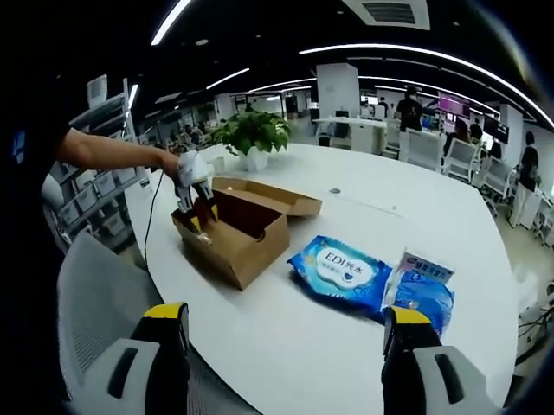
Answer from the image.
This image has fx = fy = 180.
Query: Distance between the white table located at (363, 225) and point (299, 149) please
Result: 34.4 inches.
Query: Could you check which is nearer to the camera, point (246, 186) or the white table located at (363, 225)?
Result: The white table located at (363, 225).
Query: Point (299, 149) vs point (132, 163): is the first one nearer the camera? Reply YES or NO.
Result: NO.
